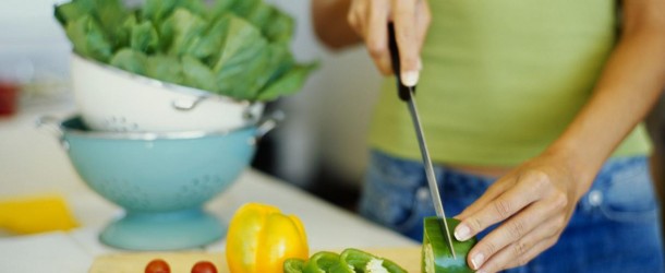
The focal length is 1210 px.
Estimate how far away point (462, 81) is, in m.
1.657
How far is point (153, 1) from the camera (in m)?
1.460
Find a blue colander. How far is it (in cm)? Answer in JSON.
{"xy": [158, 178], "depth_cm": 147.2}
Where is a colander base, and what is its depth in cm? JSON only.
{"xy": [164, 230], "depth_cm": 151.7}
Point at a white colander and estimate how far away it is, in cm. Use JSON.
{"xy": [152, 102], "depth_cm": 144.6}
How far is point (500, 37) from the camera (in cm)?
162.6
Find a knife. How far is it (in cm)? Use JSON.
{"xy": [421, 137], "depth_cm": 137.2}
